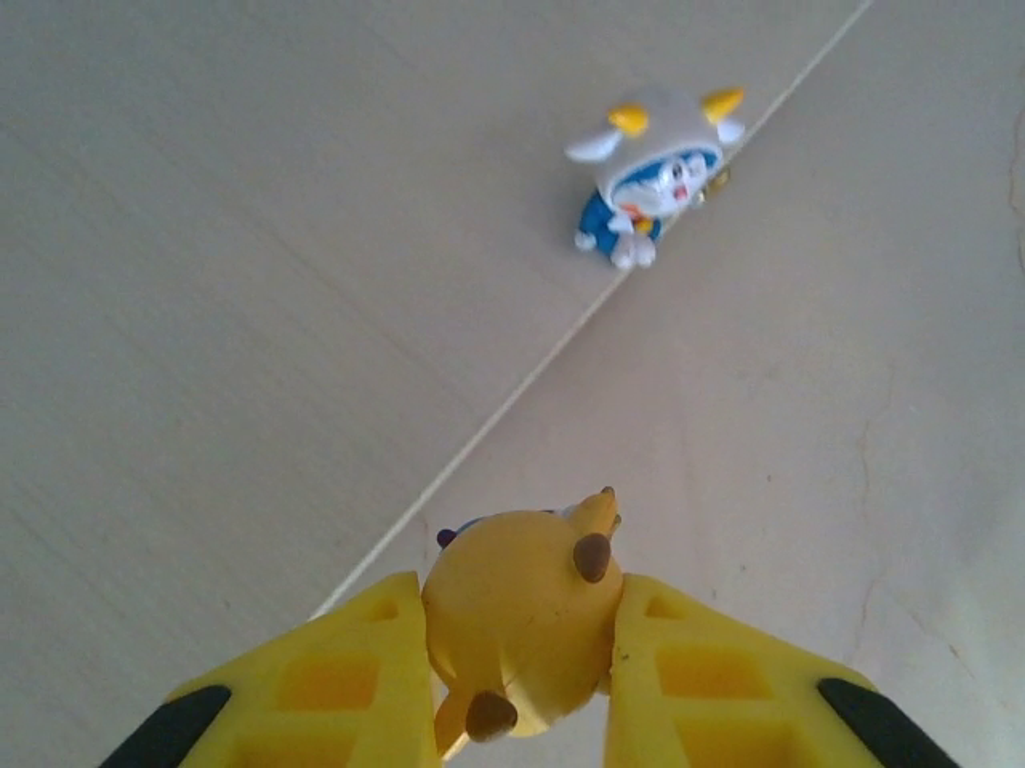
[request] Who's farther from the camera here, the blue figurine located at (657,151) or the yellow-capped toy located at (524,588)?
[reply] the blue figurine
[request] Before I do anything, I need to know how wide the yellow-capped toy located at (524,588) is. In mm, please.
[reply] 24 millimetres
